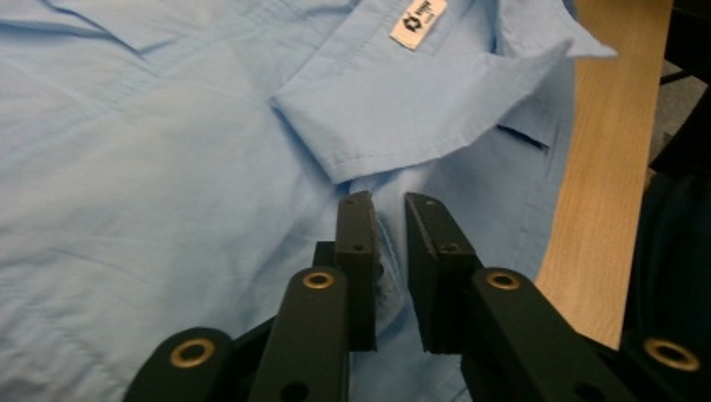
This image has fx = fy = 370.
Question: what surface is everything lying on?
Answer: A light wooden table

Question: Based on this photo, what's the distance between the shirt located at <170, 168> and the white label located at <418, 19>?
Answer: Roughly 10.9 cm.

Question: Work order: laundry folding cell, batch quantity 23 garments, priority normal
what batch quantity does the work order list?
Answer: 23 garments

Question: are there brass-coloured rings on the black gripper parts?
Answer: Yes, there are brass-coloured rings on them.

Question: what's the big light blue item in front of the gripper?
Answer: It's a collared shirt.

